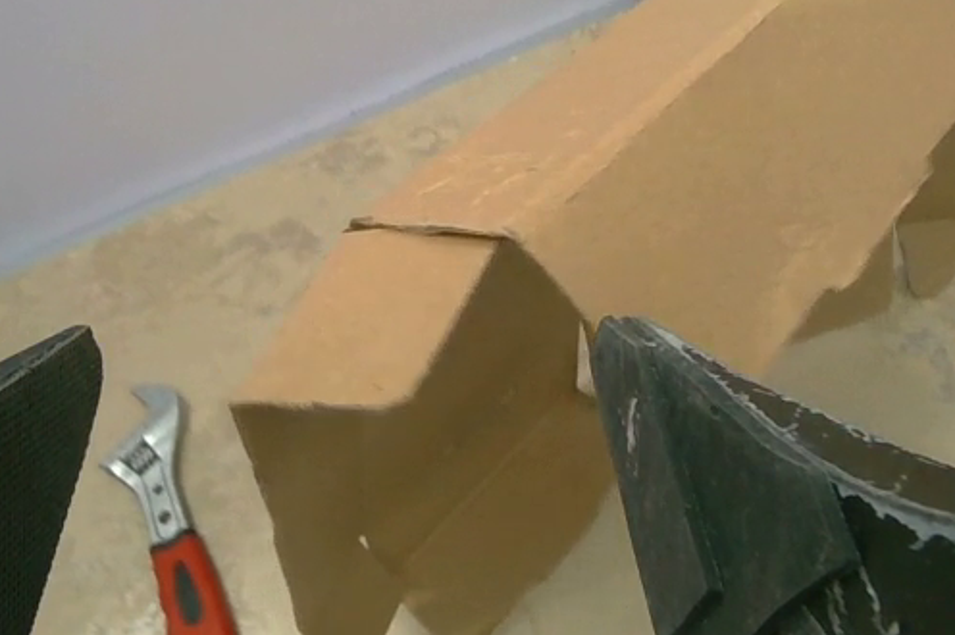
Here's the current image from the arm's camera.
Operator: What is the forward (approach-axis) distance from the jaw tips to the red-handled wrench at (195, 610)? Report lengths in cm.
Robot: 5.8 cm
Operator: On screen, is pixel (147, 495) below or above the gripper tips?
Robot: below
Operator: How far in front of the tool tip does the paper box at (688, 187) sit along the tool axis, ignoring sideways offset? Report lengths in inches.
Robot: 2.1 in
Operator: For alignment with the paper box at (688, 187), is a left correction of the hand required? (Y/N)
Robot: N
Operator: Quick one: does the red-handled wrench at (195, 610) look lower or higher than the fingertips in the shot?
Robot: lower
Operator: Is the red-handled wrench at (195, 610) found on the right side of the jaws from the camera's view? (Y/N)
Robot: N
